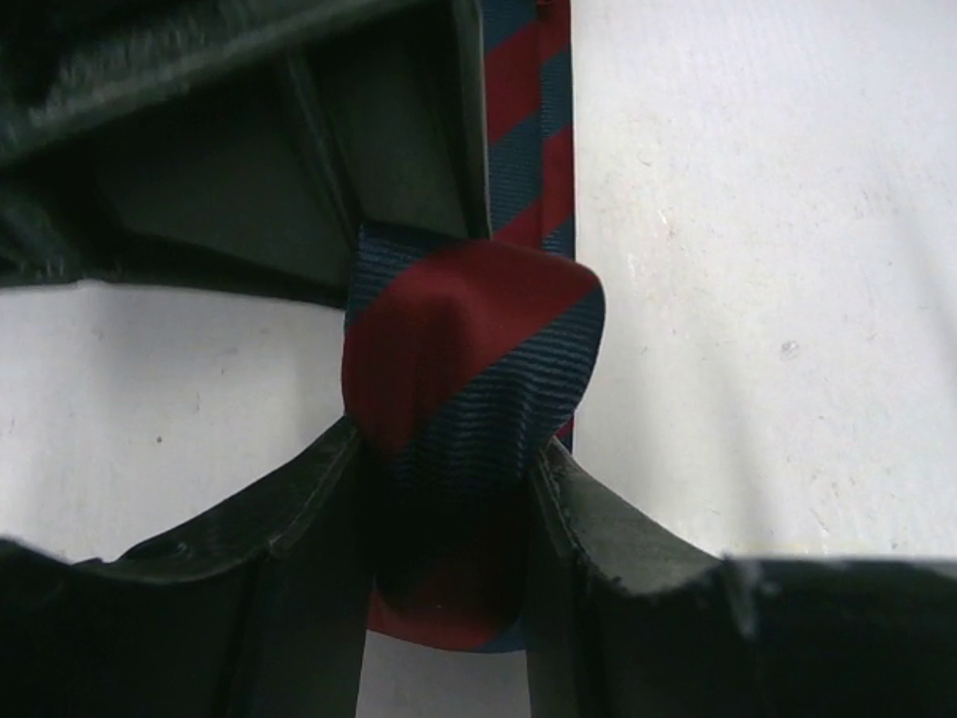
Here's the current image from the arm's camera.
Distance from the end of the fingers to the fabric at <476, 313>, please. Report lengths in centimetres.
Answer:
About 4.4 centimetres from the fabric at <476, 313>.
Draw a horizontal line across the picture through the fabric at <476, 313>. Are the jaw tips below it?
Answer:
Yes.
